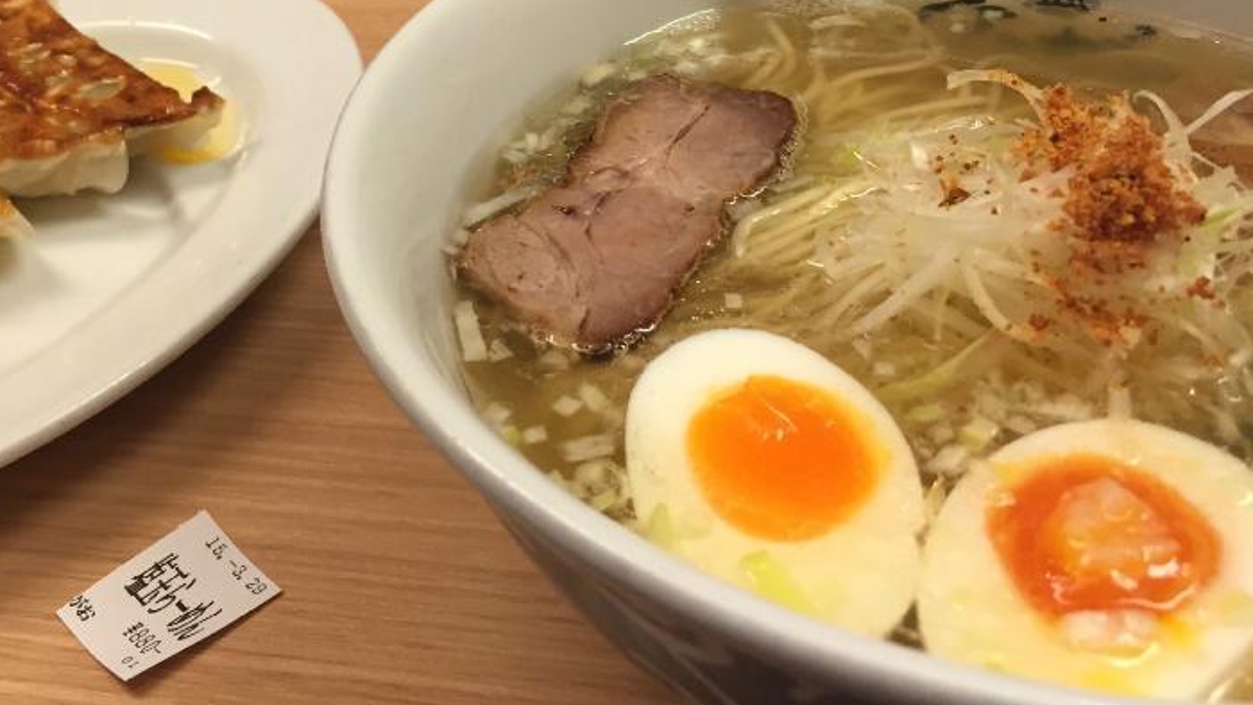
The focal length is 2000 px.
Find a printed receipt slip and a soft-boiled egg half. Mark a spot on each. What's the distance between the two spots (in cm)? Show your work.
Printed receipt slip: pixel (167, 598), depth ≈ 34.2 cm
Soft-boiled egg half: pixel (1110, 562), depth ≈ 29.8 cm
Offset across the image ≈ 15.0 cm
Depth offset = 34.2 - 29.8 = 4.4 cm
Straight-line distance = √(offset across the image² + depth offset²) = √(15.0² + 4.4²) = 15.6 cm
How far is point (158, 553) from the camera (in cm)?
35.0
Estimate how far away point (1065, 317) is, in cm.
33.9
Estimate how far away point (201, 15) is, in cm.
48.6
